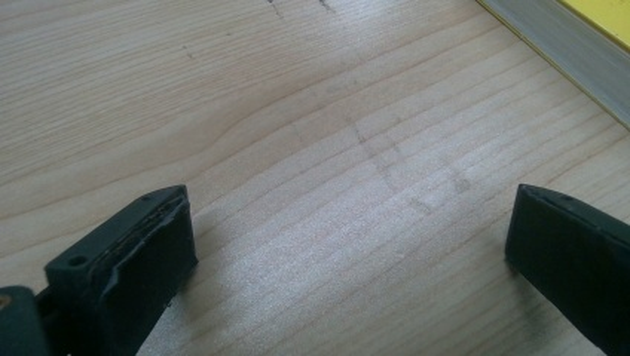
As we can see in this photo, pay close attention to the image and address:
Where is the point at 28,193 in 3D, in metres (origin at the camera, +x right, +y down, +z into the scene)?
(-0.096, 0.005, 0.107)

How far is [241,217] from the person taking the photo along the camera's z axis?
0.339 ft

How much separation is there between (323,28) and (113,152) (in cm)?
9.6

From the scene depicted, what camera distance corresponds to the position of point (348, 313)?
3.60 inches

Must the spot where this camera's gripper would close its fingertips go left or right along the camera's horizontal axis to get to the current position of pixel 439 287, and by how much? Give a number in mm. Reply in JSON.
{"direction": "right", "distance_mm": 27}

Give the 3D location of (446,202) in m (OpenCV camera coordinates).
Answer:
(0.043, 0.008, 0.105)

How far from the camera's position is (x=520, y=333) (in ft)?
0.292

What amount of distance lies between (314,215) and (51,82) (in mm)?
118

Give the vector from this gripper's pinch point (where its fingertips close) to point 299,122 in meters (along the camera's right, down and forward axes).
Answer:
(-0.015, -0.028, 0.004)

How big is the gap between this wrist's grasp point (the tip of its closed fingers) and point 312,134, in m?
0.026

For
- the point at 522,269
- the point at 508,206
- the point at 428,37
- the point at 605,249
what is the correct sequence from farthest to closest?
the point at 428,37
the point at 508,206
the point at 522,269
the point at 605,249

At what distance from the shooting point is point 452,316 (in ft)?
0.298

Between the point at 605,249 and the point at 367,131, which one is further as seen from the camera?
the point at 367,131

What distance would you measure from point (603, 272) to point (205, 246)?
0.319 ft

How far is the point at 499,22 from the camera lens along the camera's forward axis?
13.9cm

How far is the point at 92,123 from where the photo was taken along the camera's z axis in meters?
0.118

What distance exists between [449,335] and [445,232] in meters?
0.030

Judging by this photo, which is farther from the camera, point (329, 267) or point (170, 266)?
point (329, 267)

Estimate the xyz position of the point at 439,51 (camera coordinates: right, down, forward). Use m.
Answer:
(0.051, -0.052, 0.132)

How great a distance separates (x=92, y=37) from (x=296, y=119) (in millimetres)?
98

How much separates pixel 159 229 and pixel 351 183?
6.1 cm

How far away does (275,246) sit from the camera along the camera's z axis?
0.099m

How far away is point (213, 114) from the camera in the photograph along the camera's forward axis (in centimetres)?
11.9

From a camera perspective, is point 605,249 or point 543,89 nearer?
point 605,249

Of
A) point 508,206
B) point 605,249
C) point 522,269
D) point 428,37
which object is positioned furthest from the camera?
point 428,37

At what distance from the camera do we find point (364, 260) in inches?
3.84

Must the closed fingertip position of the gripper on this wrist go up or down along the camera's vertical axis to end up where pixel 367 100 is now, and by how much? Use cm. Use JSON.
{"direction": "up", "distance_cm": 3.7}
